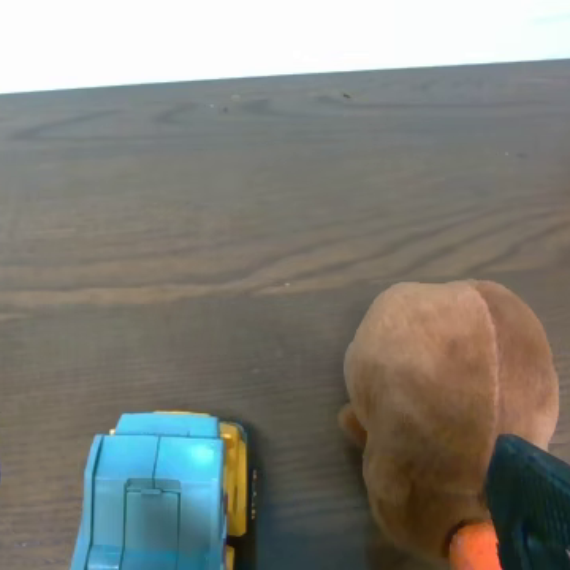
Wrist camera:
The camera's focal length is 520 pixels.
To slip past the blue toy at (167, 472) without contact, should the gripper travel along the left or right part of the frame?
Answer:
right
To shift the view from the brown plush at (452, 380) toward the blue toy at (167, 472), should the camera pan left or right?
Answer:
left
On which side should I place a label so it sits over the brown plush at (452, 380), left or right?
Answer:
right
